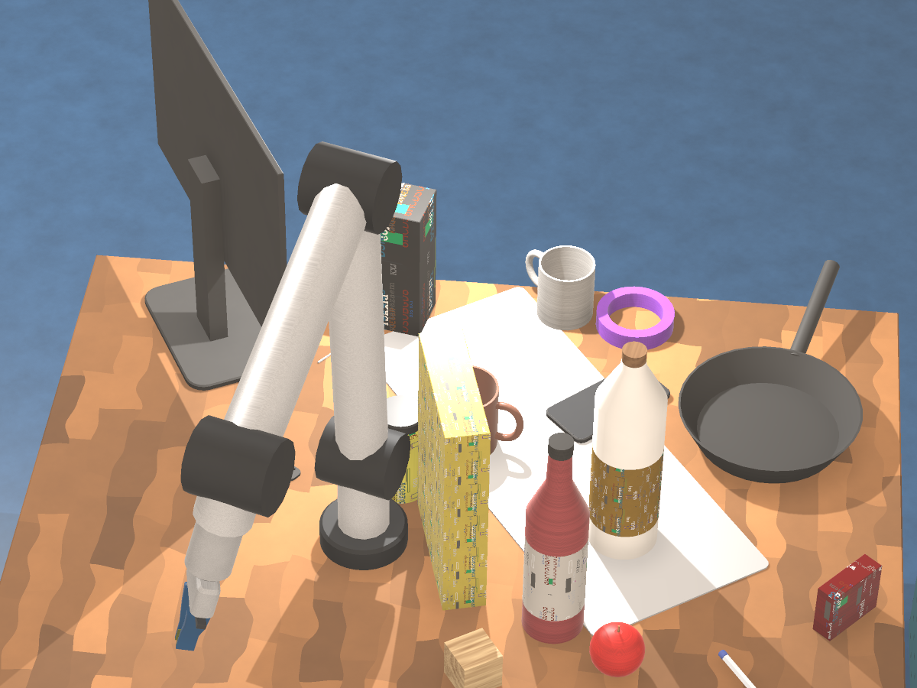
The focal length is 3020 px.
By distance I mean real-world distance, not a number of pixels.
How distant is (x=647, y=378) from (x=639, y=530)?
0.755 feet

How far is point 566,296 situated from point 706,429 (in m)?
0.273

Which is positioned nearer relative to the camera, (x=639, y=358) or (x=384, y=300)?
(x=639, y=358)

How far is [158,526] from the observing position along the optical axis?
3805 mm

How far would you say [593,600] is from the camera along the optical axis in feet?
12.184

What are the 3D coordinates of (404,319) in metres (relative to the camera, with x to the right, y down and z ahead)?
(-0.073, -0.033, 4.066)

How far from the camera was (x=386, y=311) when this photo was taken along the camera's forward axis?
4067 mm

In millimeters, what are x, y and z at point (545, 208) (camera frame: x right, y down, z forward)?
(154, -238, 5294)

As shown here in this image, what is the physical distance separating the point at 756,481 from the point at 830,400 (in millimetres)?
179

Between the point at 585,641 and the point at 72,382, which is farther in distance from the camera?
the point at 72,382

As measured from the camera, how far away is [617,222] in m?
5.268

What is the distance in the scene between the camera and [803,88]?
557.0cm

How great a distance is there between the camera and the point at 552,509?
352.7cm

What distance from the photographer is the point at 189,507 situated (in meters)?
3.831

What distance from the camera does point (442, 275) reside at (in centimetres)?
515.3

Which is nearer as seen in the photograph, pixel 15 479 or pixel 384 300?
pixel 384 300

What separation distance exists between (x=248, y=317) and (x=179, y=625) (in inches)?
35.38

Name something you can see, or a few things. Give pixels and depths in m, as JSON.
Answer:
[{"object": "block", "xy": [473, 661], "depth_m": 3.568}]
